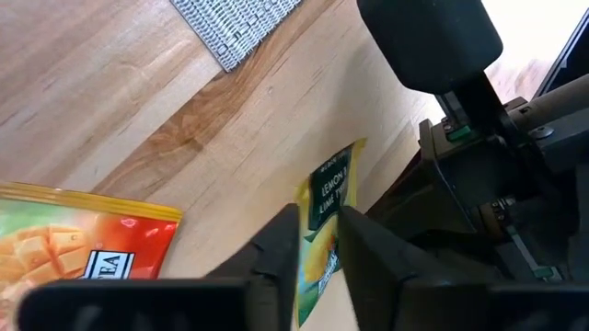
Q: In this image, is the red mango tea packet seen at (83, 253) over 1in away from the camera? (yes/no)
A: Yes.
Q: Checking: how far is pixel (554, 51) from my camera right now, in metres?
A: Approximately 0.246m.
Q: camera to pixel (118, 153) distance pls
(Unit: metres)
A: Approximately 0.081m.
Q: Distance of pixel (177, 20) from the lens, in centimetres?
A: Approximately 8.2cm.
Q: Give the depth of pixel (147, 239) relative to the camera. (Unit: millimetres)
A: Approximately 89mm.
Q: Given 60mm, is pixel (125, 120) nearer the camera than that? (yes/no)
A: No.
